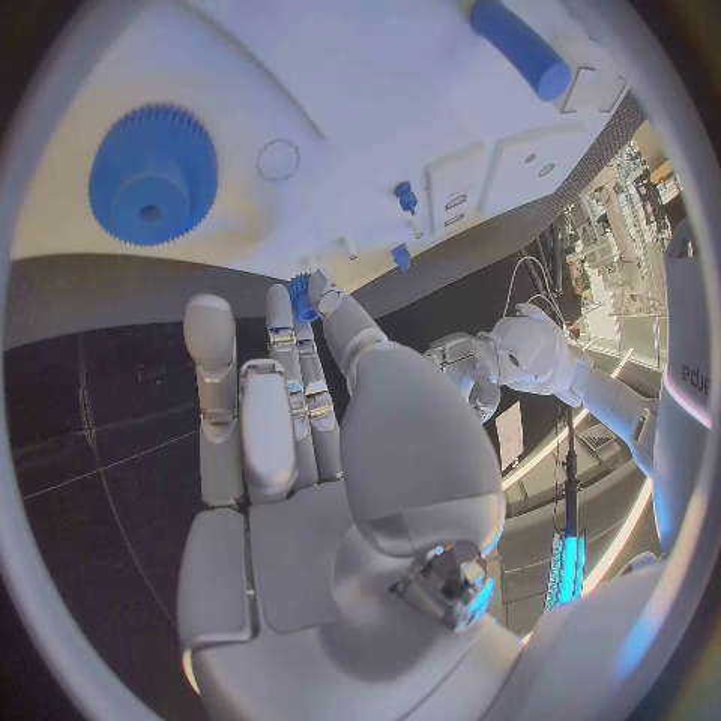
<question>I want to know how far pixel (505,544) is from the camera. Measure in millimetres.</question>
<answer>1854</answer>
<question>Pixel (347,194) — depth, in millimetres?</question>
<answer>128</answer>
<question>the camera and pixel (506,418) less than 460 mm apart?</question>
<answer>No</answer>
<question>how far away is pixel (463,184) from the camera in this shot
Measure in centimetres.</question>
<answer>14.0</answer>
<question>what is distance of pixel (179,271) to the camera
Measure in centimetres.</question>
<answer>11.3</answer>
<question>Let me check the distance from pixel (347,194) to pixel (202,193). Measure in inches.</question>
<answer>3.8</answer>
